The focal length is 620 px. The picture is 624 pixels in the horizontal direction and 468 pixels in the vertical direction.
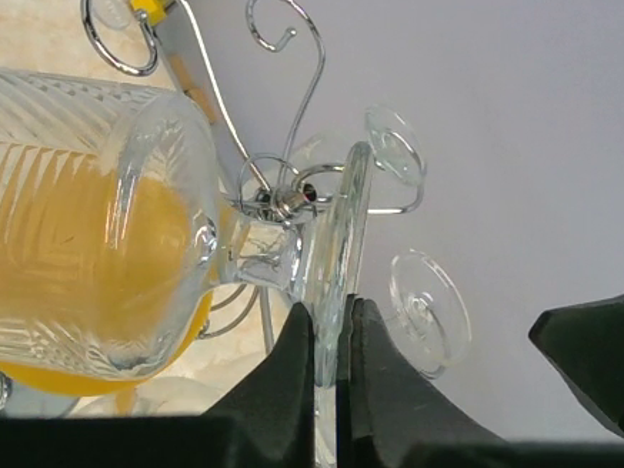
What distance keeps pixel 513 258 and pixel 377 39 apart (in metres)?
0.289

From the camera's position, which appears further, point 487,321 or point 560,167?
point 487,321

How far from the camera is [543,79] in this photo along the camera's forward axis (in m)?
0.613

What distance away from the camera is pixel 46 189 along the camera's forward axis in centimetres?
12.2

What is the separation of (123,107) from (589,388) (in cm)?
19.8

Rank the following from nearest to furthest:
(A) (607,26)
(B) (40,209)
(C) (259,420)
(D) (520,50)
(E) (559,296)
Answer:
(C) (259,420)
(B) (40,209)
(A) (607,26)
(D) (520,50)
(E) (559,296)

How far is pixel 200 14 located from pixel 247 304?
14.89 inches

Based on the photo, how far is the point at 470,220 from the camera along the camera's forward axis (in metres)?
0.693

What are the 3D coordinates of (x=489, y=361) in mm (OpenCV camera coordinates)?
(212, 153, 730)

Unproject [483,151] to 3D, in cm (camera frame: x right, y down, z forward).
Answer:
(18.7, -8.9, 66.4)

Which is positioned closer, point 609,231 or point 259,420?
point 259,420

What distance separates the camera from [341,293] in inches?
5.29

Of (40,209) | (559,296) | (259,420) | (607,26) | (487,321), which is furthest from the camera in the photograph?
(487,321)

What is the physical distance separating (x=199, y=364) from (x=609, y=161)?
46.3 cm

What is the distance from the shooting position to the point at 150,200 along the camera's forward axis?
0.127 m

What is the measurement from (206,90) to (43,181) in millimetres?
727

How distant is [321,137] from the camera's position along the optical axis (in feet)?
2.493

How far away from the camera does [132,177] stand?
12.4 cm

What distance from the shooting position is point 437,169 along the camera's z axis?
0.696m

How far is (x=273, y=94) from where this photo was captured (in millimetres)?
778

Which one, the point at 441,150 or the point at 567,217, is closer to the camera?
the point at 567,217

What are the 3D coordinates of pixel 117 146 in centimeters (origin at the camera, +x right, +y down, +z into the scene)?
(-3.9, -1.8, 12.5)

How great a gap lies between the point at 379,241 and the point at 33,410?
0.423m
